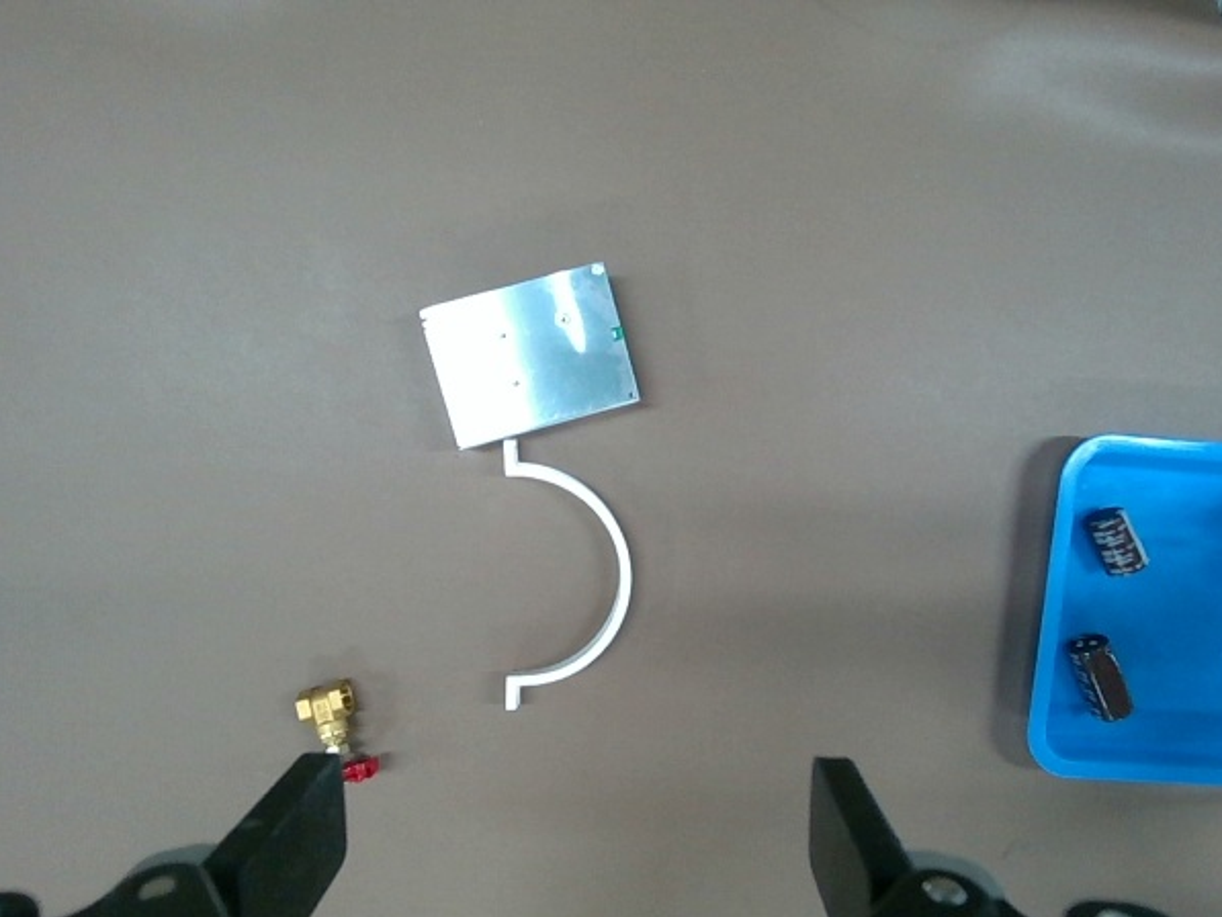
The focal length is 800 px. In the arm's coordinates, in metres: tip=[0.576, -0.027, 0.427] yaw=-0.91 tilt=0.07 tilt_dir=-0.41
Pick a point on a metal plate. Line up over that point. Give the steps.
Metal plate: pixel (531, 357)
Going straight down, the gripper lands at: (581, 551)
Gap right in the picture: about -0.031 m
Gap up in the picture: about 0.139 m
Picture right, in the arm's axes = (cos(yaw), sin(yaw)) = (cos(-0.91), sin(-0.91)) = (0.614, -0.790)
Picture up, in the arm's axes = (-sin(yaw), cos(yaw)) = (0.790, 0.614)
Move = gap right * picture right + gap up * picture up = -0.031 * (0.614, -0.790) + 0.139 * (0.790, 0.614) = (0.091, 0.110) m
New position = tip + move = (0.576, -0.027) + (0.091, 0.110) = (0.667, 0.083) m
Length of the move = sqrt(0.091^2 + 0.110^2) = 0.143 m
Lined up already (within 0.02 m)? 0.143 >= 0.02, so no
